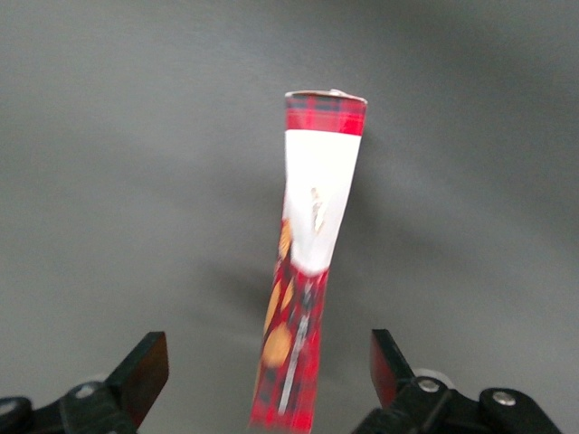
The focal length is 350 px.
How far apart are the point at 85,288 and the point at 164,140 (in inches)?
6.54

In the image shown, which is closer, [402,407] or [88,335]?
[402,407]

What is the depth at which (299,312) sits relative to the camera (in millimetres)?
199

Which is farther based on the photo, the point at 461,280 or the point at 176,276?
the point at 176,276

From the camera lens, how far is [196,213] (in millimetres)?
305

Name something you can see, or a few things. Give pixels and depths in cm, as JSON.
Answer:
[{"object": "box", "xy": [317, 200], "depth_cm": 18.1}]

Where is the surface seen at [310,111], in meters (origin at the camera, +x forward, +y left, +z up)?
(0.170, -0.009, 0.053)

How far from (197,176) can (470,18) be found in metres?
0.24

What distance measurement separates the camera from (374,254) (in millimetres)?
299

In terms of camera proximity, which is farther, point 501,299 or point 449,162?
point 501,299

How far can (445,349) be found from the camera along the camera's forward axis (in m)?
0.32

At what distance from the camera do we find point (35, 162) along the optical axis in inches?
12.08

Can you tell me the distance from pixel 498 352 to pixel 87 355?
1.297 ft

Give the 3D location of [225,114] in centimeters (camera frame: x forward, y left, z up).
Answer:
(28.2, 5.3, 8.7)

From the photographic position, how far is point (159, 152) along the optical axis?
295mm

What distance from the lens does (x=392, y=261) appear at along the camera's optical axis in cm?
29.9

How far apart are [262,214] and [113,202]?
0.13m

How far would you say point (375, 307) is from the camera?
1.021 feet
